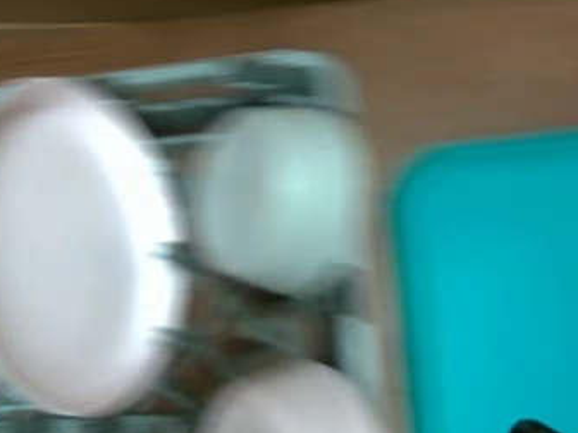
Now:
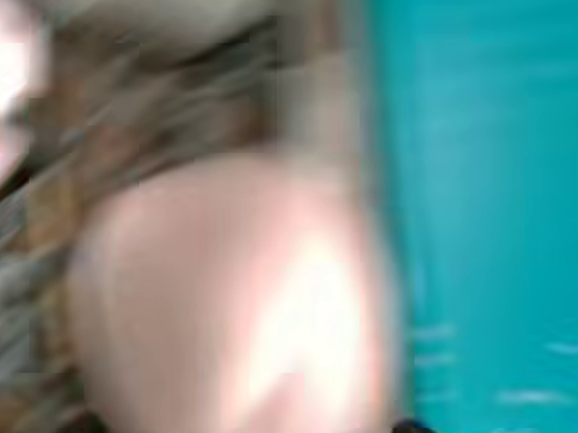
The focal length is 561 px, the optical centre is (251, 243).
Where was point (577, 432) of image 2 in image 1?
out of view
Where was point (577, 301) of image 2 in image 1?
out of view
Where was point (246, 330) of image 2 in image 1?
out of view
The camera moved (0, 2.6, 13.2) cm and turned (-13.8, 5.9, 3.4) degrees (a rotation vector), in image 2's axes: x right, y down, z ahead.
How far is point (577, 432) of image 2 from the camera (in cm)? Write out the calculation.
Match in image 1: out of view, so can't triangulate
Depth by eye ≈ 27.7 cm
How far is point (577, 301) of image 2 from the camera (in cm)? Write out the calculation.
Match in image 1: out of view, so can't triangulate
Depth by eye ≈ 27.3 cm
